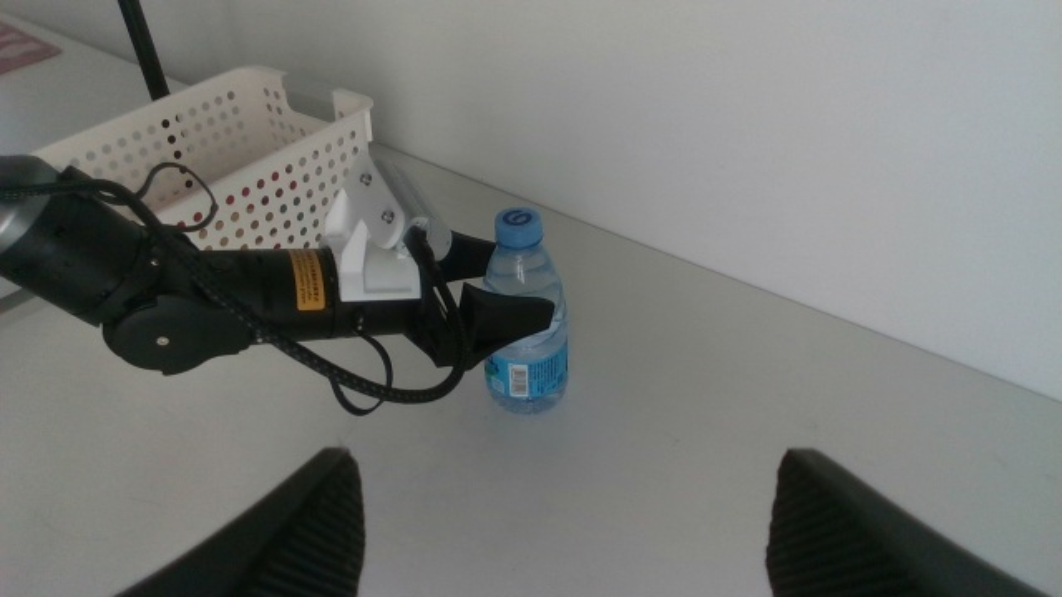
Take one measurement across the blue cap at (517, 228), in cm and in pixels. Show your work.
Actual size ~ 3.0 cm
Endpoints: (495, 228), (541, 228)
Size in the image = 541 - 495 = 46 px
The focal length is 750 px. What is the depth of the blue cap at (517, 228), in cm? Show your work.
Depth = focal length * actual size / size in the image = 750 * 3.0 / 46 = 48.9 cm
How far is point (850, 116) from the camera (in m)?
0.555
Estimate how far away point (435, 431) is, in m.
0.574
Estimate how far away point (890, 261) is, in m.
0.598
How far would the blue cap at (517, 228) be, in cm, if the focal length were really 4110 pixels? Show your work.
Depth = focal length * actual size / size in the image = 4110 * 3.0 / 46 = 268.0 cm
